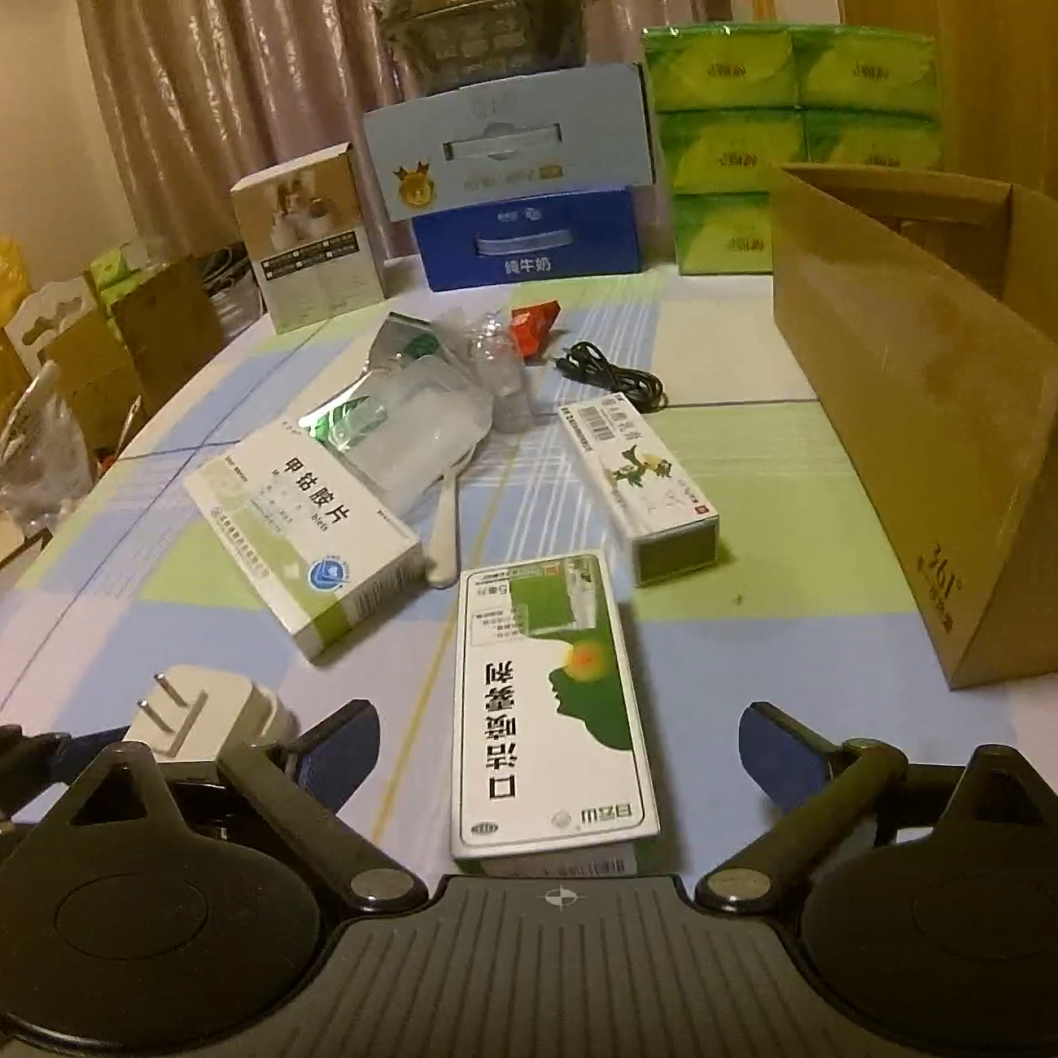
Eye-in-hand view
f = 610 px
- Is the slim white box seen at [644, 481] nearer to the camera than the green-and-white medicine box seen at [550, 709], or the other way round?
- Looks like the green-and-white medicine box.
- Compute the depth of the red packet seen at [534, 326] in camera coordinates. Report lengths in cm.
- That's 42.9 cm.
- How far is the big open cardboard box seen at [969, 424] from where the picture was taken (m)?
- 0.157 m from the camera.
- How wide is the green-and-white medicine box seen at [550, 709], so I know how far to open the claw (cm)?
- I'd put it at 5.6 cm.
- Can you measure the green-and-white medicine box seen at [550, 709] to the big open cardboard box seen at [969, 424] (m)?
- About 0.160 m apart.
